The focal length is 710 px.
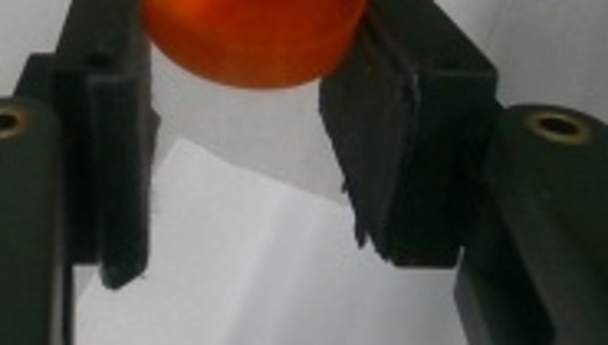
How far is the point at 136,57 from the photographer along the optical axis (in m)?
0.084

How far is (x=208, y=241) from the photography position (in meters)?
0.173

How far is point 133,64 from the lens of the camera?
0.081 m

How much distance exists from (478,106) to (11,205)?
0.053 meters

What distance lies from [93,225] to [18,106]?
17 millimetres

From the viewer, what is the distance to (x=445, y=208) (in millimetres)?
92

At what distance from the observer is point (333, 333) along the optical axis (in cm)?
16.7

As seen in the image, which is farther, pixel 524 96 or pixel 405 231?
pixel 524 96

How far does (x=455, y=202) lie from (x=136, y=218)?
39 mm

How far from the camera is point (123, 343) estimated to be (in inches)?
6.27

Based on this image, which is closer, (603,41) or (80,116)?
(80,116)

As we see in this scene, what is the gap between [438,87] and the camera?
8.3 cm

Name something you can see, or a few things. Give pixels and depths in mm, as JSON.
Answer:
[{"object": "orange cap", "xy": [251, 1], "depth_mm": 87}]

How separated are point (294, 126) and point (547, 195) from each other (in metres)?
0.122

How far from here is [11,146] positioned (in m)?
0.070

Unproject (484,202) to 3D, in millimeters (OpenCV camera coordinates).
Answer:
(20, 3, 86)

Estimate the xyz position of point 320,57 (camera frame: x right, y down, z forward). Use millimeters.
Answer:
(2, -15, 91)

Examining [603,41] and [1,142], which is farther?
[603,41]
